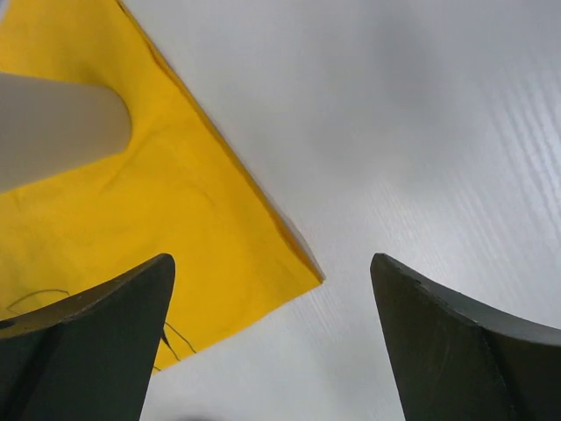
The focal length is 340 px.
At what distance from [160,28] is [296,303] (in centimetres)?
24.6

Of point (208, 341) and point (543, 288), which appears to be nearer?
point (543, 288)

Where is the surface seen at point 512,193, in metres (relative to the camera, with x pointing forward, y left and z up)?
(0.196, -0.133, 0.012)

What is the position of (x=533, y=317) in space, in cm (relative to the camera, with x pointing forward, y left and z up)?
(21.0, -15.7, -6.4)

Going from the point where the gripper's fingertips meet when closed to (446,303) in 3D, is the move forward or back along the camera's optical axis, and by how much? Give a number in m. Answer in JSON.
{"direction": "back", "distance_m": 0.056}

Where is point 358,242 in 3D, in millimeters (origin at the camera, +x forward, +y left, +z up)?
(246, -56, -21)

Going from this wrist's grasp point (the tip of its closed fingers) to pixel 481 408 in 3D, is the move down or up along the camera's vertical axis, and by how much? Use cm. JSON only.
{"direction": "down", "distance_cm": 2.1}

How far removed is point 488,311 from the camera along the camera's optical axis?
0.09 meters

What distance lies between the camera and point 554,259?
19.6 cm

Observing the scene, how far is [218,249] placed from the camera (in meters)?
0.30

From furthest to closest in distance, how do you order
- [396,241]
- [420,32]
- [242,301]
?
[242,301], [396,241], [420,32]

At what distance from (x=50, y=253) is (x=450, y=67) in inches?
18.71

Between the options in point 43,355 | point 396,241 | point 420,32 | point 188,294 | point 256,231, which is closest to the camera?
point 43,355

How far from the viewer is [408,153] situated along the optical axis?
0.703 ft

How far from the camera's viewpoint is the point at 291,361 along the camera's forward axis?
31.0 cm

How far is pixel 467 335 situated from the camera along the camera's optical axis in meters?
0.08

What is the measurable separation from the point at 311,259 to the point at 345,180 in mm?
69

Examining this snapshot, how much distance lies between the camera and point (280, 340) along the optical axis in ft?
1.01

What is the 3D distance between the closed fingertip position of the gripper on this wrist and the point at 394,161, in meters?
0.12

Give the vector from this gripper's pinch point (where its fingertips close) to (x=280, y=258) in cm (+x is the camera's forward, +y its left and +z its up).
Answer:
(13.0, -0.3, -1.6)

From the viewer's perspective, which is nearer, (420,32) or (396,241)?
(420,32)

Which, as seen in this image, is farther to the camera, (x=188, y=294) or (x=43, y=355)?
(x=188, y=294)

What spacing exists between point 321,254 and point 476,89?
0.15 m

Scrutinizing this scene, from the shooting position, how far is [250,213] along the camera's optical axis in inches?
10.95

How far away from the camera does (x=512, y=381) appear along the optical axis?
0.06m

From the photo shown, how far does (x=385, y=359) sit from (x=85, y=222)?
13.24 inches

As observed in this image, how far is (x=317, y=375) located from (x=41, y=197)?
37.2 centimetres
